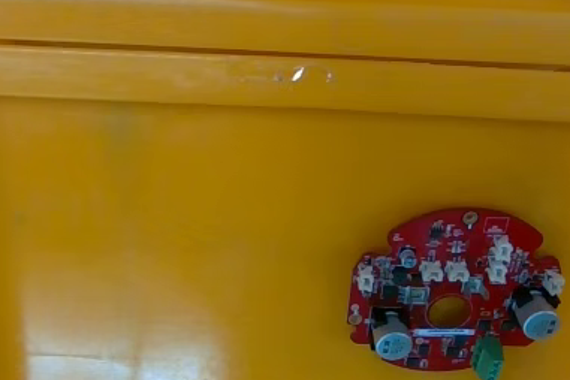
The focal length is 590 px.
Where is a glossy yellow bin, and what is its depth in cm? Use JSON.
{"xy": [166, 63], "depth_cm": 17.3}
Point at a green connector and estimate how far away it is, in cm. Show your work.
Pixel: (488, 355)
Opposite edges: (473, 359), (503, 359)
Size in the image = 503 - 473 = 30 px
True size: about 1.3 cm
Depth = focal length * true size / size in the image = 590 * 1.3 / 30 = 25.6 cm
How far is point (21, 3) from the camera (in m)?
0.167
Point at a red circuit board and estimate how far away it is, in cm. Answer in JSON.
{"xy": [398, 279], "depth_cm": 25.6}
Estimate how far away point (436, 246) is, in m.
0.248
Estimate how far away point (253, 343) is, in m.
0.280
